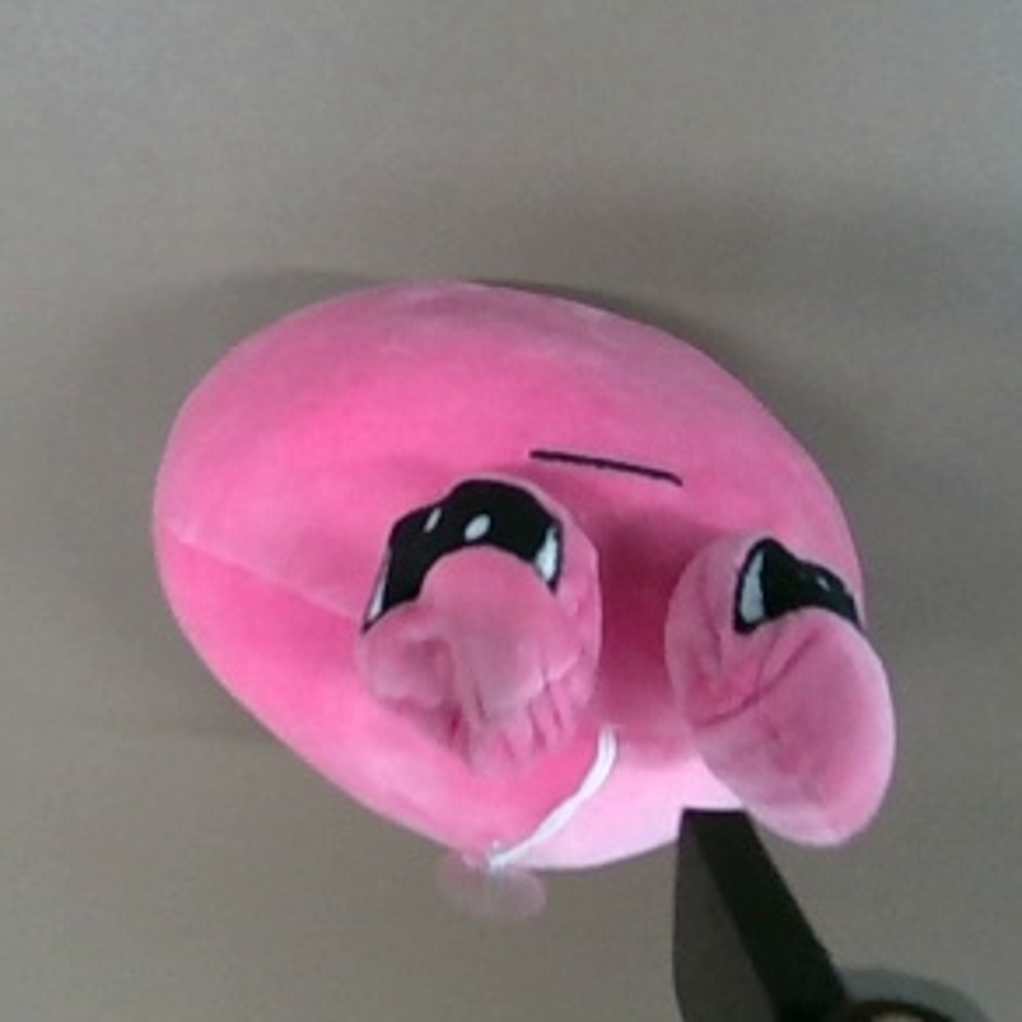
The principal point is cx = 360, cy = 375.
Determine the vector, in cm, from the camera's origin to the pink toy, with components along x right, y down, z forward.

[2.5, 3.2, 25.8]

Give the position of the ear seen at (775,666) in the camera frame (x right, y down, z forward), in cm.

[7.8, 5.5, 25.5]

